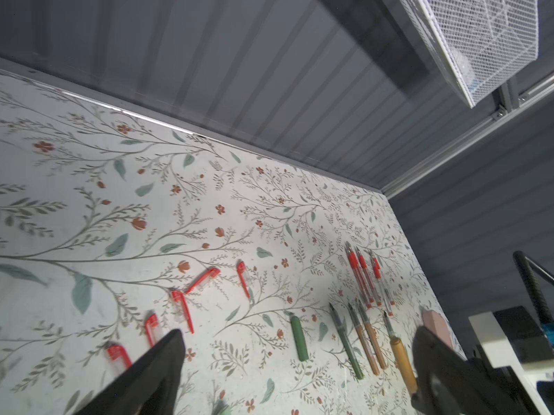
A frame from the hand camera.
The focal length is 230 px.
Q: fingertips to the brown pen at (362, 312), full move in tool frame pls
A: Right: 13.7 cm, down: 31.0 cm, forward: 27.6 cm
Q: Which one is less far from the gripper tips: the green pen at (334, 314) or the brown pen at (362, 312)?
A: The green pen
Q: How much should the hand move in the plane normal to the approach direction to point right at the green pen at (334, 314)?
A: Right: 7.1 cm, down: 26.9 cm
